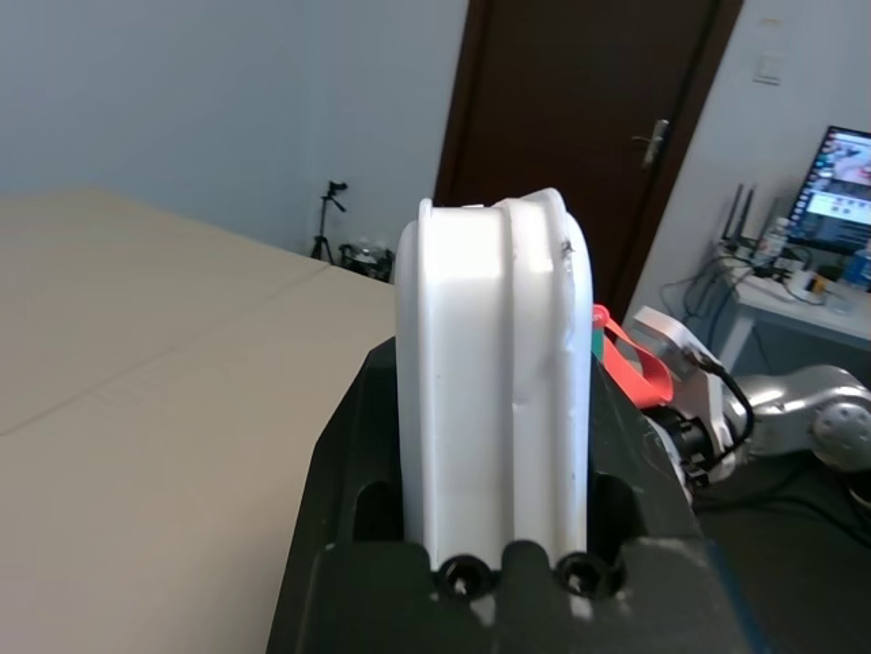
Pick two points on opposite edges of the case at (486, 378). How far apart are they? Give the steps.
True size ~ 2.7 cm
Edges: (398, 380), (590, 377)
Size in pixels = sqrt((590 - 398)**2 + (380 - 377)**2) = 192 px
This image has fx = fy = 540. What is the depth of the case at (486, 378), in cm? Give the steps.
Distance from the camera = focal length * true size / size in pixels = 540 * 2.7 / 192 = 7.6 cm
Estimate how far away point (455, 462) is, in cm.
7.6
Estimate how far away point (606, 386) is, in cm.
9.2
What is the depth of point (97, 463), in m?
0.441
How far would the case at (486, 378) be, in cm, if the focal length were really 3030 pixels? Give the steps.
Distance from the camera = focal length * true size / size in pixels = 3030 * 2.7 / 192 = 42.6 cm
